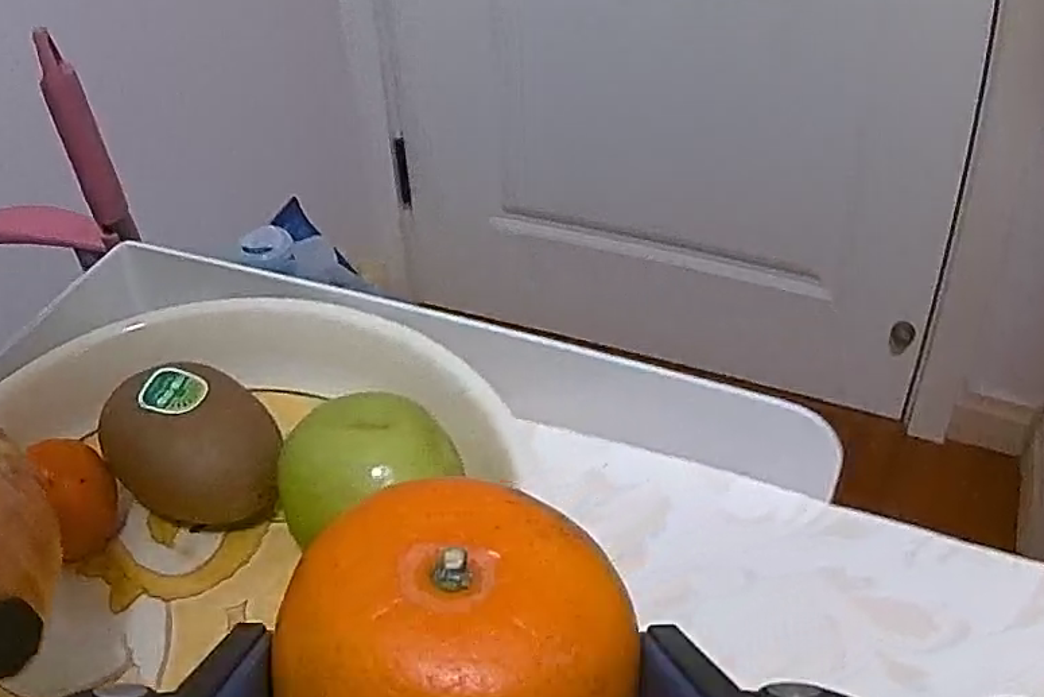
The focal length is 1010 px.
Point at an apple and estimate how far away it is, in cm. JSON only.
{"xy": [356, 444], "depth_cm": 26.3}
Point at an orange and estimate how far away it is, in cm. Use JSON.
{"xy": [453, 645], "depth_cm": 11.9}
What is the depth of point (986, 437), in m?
1.261
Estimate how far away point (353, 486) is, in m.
0.259
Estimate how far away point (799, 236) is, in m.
1.210
